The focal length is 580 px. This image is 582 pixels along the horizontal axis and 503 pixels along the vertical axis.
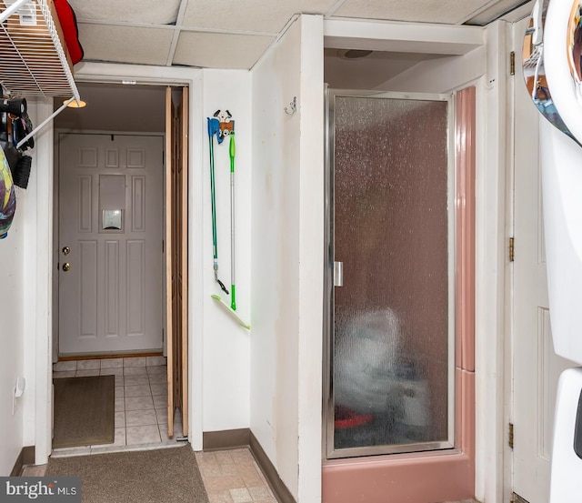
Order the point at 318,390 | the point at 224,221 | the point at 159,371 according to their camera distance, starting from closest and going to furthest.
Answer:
the point at 318,390 < the point at 224,221 < the point at 159,371

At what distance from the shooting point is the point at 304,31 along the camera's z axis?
2.36m

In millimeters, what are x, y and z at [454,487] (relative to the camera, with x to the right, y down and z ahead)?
(741, 1069, 2609)

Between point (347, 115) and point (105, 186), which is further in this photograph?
point (105, 186)

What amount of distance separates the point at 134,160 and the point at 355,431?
151 inches

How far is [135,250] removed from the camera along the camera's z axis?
555cm

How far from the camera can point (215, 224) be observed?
324 cm

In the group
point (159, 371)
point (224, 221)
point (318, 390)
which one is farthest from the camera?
point (159, 371)

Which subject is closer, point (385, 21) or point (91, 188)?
point (385, 21)

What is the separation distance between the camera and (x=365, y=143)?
2553 mm

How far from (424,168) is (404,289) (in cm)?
56

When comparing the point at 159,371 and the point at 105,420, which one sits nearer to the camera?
the point at 105,420

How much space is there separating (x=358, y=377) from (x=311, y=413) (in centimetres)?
29

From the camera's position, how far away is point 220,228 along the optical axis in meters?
3.29

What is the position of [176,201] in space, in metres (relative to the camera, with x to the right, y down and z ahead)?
(-0.75, -0.33, 3.80)

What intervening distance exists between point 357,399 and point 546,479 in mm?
806

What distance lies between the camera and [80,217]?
17.8 feet

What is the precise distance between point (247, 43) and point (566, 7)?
2004 mm

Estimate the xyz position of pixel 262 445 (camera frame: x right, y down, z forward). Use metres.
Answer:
(-0.15, 1.03, 3.06)

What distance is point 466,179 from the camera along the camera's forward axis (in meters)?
2.62

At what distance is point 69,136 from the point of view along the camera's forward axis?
5.34 m

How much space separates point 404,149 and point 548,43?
1622mm

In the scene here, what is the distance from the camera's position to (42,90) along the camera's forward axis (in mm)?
2584
